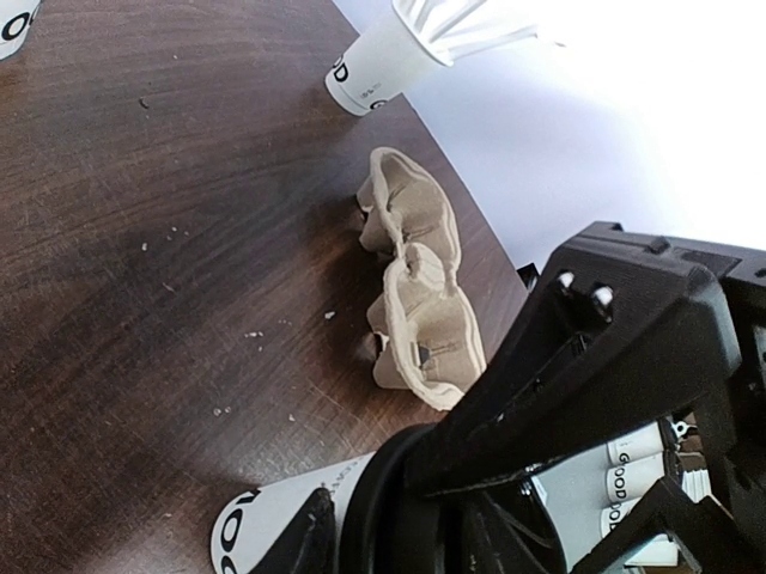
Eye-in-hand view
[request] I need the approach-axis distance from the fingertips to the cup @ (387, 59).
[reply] About 13.0in
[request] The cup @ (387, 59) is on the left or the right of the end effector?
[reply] Left
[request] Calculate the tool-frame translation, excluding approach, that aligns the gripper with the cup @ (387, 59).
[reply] Left 0.4in; up 6.1in
